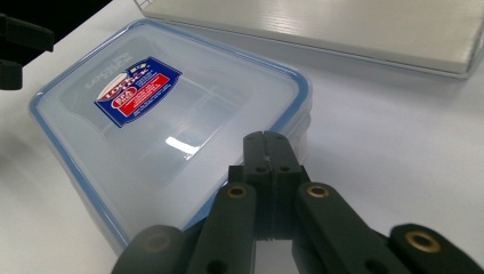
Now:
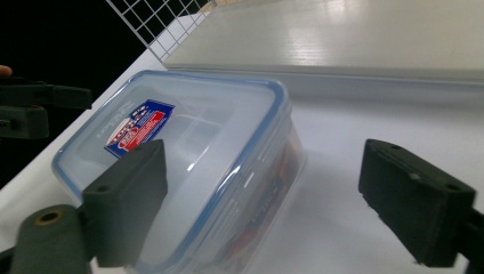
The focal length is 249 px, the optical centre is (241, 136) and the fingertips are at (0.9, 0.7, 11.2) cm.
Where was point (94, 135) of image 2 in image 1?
[82, 84]
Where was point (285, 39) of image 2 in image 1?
[273, 6]
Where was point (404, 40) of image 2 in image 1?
[378, 24]
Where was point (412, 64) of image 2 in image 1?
[381, 46]
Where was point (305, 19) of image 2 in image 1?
out of view
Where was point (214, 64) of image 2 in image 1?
[197, 20]
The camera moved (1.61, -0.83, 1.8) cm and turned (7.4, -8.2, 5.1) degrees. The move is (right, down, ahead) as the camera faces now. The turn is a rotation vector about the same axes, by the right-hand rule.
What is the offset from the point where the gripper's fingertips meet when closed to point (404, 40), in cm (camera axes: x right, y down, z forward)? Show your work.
In image 1: (378, 24)
Lens distortion: small
With the camera's turn undone = (378, 24) rotated by (-7.4, 8.2, -5.1) degrees = (410, 39)
Shift in x = 410 − 404 = 6 px, too small to triangulate
Depth by eye ≈ 18.9 cm
Right of the camera ≈ 12.5 cm
Down from the camera ≈ -7.4 cm
From the fingertips = (right, down, depth) − fingertips = (12.5, -7.4, 18.9) − (0.9, 0.7, 11.2) = (11.6, -8.1, 7.7) cm
Would closing now pinch that exact spot? no
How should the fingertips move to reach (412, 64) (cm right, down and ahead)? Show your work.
In image 1: (381, 46)
Lens distortion: small
With the camera's turn undone = (381, 46) rotated by (-7.4, 8.2, -5.1) degrees = (417, 60)
Shift in x = 417 − 412 = 5 px, too small to triangulate
Depth by eye ≈ 17.3 cm
Right of the camera ≈ 12.0 cm
Down from the camera ≈ -5.1 cm
From the fingertips = (right, down, depth) − fingertips = (12.0, -5.1, 17.3) − (0.9, 0.7, 11.2) = (11.1, -5.8, 6.1) cm
Would closing now pinch that exact spot? no
